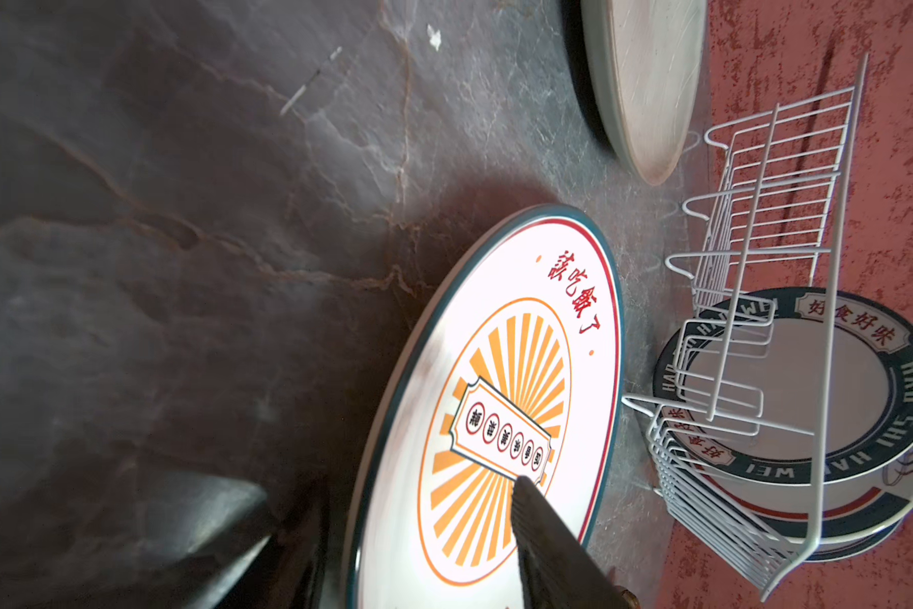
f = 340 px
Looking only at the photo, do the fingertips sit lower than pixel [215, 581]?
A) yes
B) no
B)
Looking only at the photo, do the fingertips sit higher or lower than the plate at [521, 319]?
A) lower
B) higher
A)
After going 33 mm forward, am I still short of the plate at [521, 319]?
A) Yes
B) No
A)
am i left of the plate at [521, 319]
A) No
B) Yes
B)
